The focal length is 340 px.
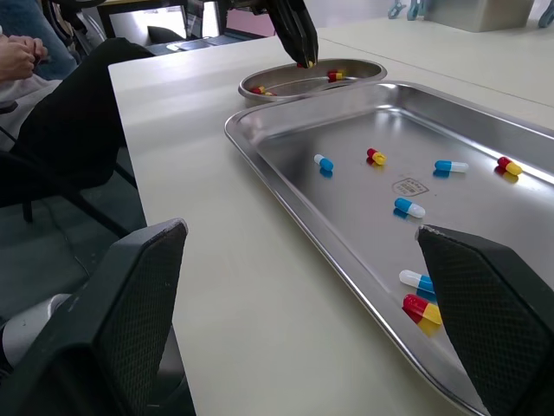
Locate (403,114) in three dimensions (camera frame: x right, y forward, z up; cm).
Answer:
(13.0, 34.6, 9.6)

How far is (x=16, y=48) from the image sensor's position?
0.816 m

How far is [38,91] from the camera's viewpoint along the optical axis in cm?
89.1

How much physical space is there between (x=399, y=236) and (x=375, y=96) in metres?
0.200

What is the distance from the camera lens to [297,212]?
19.6 cm

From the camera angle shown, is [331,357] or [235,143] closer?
[331,357]

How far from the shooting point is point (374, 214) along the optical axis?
0.730ft

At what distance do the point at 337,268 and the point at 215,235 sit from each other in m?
0.088

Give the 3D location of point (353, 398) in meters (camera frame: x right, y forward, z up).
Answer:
(0.030, 0.131, -0.074)

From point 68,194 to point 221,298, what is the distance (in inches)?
37.99

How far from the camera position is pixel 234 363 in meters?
0.147

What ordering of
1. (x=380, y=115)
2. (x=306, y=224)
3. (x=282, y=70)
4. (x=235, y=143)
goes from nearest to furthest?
(x=306, y=224)
(x=235, y=143)
(x=380, y=115)
(x=282, y=70)

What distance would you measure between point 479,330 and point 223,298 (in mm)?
127

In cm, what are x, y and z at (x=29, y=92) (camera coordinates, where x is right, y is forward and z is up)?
(-65.4, 88.6, 30.7)

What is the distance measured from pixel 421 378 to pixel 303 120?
250 millimetres

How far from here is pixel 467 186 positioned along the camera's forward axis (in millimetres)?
242

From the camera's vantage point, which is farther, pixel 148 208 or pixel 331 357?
pixel 148 208

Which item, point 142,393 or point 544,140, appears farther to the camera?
point 544,140

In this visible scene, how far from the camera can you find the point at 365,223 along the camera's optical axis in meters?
0.216

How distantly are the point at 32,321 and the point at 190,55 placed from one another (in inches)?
19.50

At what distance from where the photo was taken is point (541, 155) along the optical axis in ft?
0.812

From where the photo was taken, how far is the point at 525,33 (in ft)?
1.956

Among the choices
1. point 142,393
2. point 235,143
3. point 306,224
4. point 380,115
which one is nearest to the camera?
point 142,393
